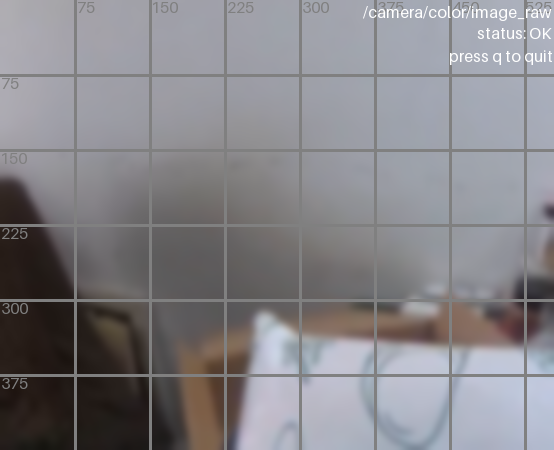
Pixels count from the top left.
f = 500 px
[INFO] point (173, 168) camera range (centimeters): 83.7
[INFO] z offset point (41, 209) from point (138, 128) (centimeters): 19.2
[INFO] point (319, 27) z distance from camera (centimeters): 65.9
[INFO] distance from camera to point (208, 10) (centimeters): 72.8
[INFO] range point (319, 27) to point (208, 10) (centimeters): 19.3
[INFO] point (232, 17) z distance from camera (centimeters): 71.3
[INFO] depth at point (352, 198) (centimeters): 70.6
